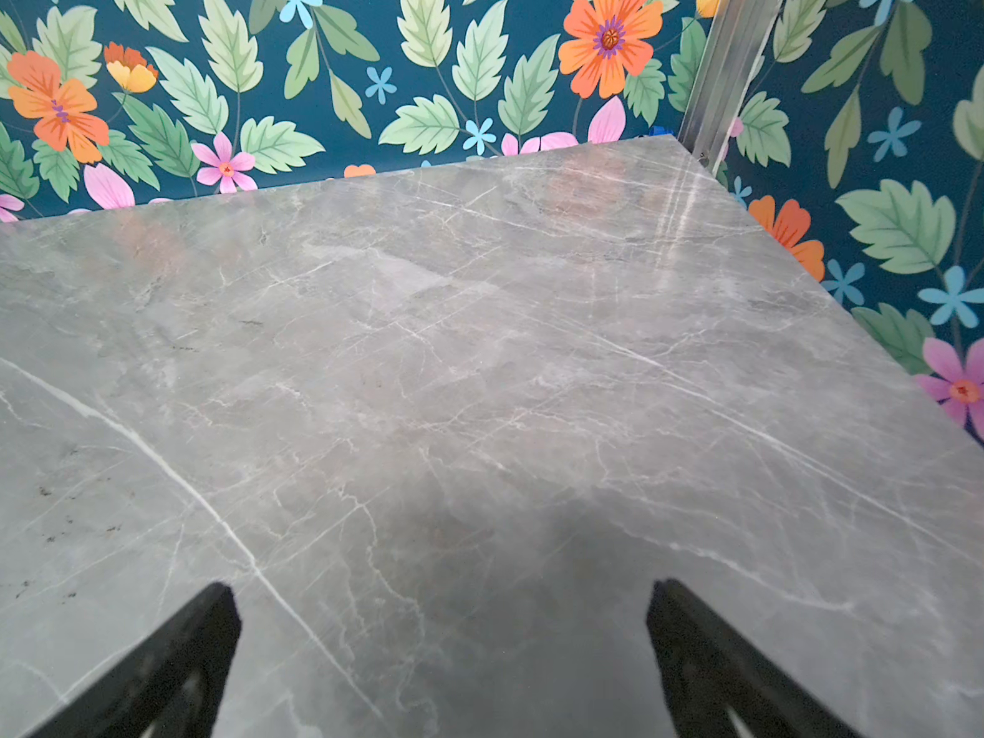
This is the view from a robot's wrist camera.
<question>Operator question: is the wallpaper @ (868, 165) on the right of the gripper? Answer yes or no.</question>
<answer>Yes</answer>
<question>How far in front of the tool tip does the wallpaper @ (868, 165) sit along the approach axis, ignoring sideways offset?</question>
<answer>24.2cm</answer>
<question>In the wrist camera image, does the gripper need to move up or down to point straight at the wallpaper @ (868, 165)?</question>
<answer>Up</answer>
